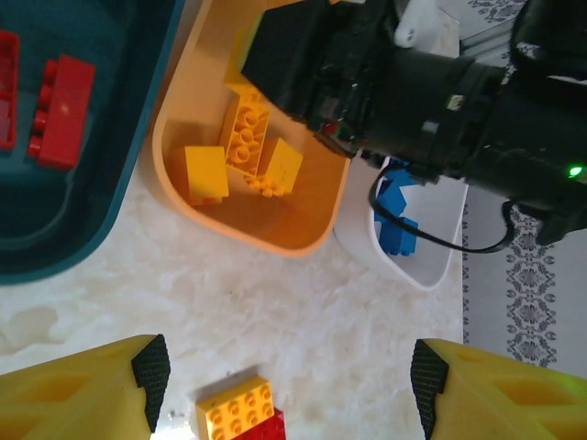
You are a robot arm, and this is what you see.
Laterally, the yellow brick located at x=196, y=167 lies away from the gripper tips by 6.9cm left.
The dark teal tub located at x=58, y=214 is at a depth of 23.4cm.
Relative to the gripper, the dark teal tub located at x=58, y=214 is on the left.
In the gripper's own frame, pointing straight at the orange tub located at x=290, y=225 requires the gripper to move down.
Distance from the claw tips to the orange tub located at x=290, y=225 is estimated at 24.2cm.
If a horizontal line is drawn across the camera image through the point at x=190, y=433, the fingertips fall above it.
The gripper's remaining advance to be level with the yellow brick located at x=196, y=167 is 18.6cm.
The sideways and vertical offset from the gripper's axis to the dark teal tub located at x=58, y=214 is 15.2cm left and 2.6cm down.
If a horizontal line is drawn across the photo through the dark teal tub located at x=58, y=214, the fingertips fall below it.
